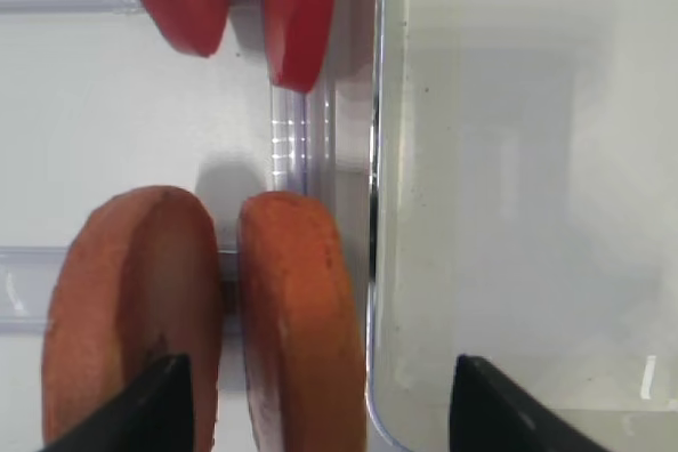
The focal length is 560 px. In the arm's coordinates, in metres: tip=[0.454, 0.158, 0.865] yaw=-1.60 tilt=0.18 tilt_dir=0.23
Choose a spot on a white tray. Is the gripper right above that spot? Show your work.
White tray: pixel (381, 285)
Going straight down, the gripper lands at: (323, 378)
Error right in the picture ≈ 0.019 m
Error up in the picture ≈ -0.002 m
Picture right, in the arm's axes = (cos(yaw), sin(yaw)) = (cos(-1.60), sin(-1.60)) = (-0.029, -1.000)
Picture up, in the arm's axes = (-sin(yaw), cos(yaw)) = (1.000, -0.029)
Move = error right × picture right + error up × picture up = 0.019 × (-0.029, -1.000) + (-0.002) × (1.000, -0.029) = (-0.003, -0.019) m
Target = tip + move = (0.454, 0.158) + (-0.003, -0.019) = (0.451, 0.139) m
Distance to move = √((-0.003)² + (-0.019)²) = 0.019 m
Lined up (within 0.02 m)? 0.019 < 0.02, so yes
